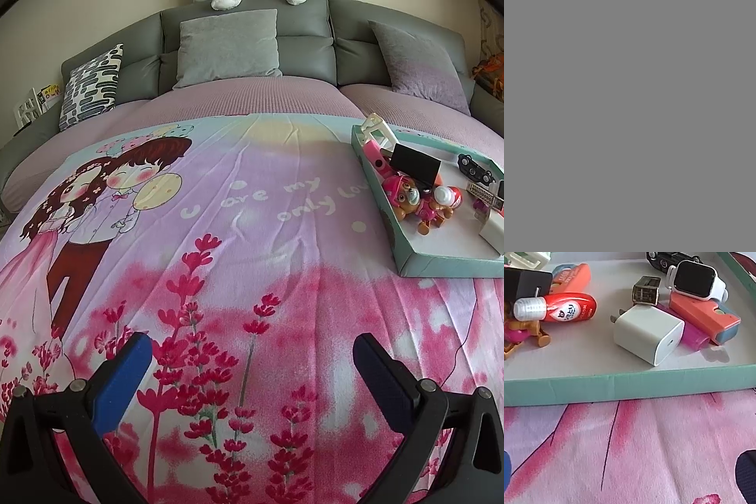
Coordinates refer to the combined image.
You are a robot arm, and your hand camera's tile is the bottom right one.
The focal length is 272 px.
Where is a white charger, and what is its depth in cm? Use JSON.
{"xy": [646, 332], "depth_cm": 20.0}
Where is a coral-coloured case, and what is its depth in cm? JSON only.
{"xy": [703, 315], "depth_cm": 22.9}
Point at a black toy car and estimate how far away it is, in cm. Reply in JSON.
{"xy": [666, 255], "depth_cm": 30.1}
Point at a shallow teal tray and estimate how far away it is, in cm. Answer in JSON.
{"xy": [624, 385], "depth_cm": 17.9}
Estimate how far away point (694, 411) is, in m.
0.188
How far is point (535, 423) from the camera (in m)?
0.179
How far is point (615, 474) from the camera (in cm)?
15.5
